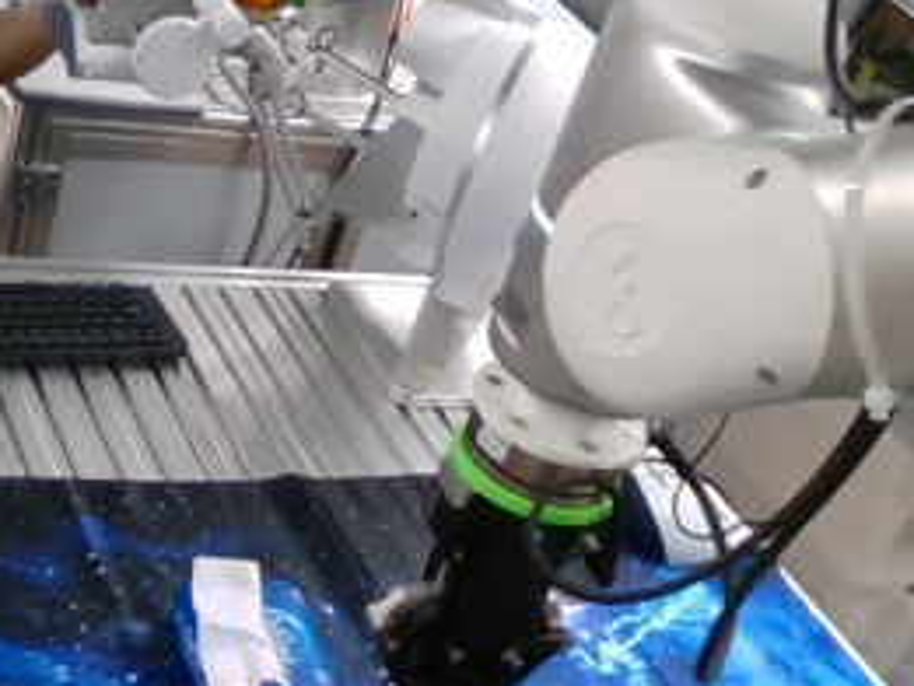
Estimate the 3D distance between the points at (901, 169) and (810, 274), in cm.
4.1
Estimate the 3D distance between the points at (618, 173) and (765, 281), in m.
0.07
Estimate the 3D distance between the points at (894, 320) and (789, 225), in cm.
4.6
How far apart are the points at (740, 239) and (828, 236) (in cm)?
3.1
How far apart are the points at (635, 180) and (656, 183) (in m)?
0.009
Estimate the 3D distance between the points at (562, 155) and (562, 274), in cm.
15.9
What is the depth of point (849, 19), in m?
0.64
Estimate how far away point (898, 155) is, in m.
0.48
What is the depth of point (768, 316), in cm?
50.9
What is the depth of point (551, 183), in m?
0.72
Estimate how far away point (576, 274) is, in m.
0.56
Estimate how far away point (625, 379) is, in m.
0.56
